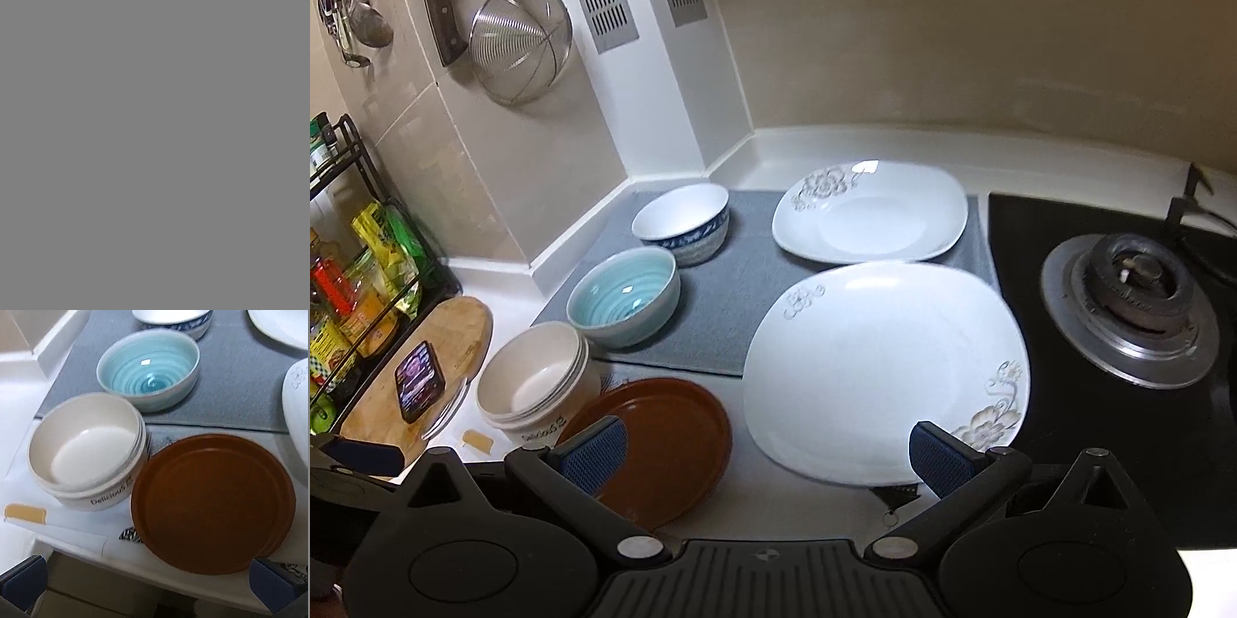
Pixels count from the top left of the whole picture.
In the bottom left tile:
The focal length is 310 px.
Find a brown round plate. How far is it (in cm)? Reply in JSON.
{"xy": [212, 504], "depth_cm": 27.5}
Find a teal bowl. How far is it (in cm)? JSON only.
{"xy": [148, 371], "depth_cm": 37.9}
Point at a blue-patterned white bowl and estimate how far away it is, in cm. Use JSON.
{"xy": [175, 311], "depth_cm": 41.8}
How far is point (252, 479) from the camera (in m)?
0.279
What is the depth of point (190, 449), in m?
0.303
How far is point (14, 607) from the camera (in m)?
0.075
